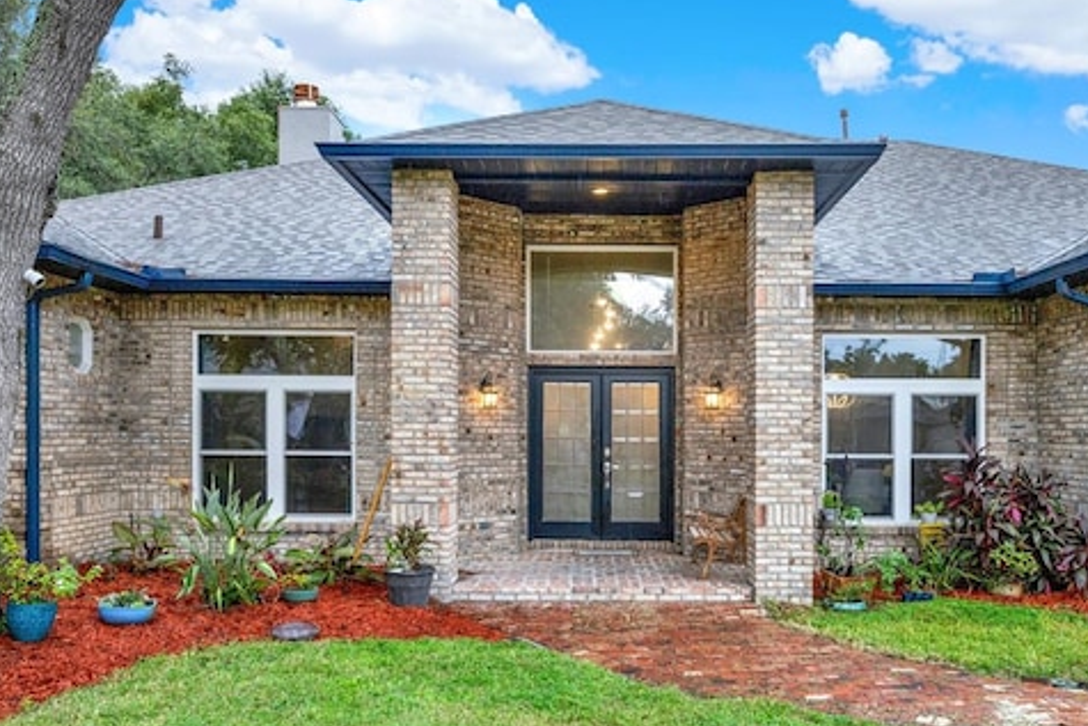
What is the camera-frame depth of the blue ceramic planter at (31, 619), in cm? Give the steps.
Edges: (5, 617), (56, 617)
Real size across the view: about 35.4 cm
Size in pixels = 56 - 5 = 51 px
Focal length: about 770 px
Depth = focal length * real size / size in pixels = 770 * 35.4 / 51 = 534.5 cm
